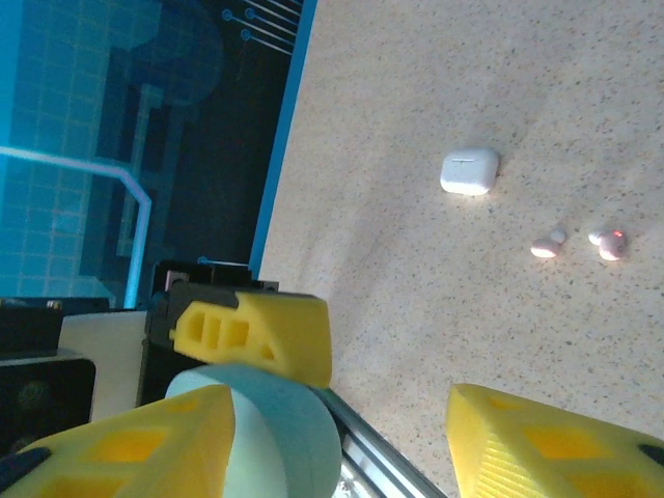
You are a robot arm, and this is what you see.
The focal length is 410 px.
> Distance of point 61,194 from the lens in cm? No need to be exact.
65cm
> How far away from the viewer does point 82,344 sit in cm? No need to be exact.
16cm
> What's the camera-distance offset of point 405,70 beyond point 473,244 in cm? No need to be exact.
11cm
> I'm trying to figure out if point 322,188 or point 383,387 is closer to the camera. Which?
point 383,387
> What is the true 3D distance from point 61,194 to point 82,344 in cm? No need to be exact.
61cm
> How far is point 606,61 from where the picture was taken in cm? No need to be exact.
32cm
